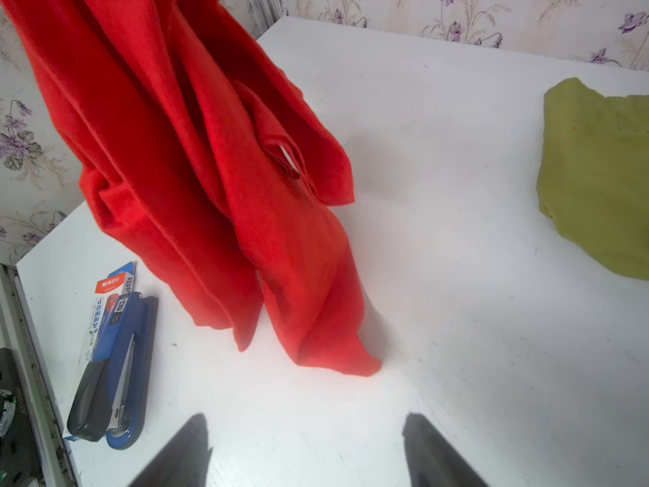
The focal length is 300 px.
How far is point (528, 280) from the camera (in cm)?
26.1
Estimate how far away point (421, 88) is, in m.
0.414
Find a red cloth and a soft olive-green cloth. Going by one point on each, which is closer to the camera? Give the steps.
Red cloth: at (176, 110), depth: about 12.5 cm
Soft olive-green cloth: at (626, 148), depth: about 25.1 cm
Comparison: 12.5 < 25.1
Closer: red cloth
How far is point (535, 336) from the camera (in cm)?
24.1
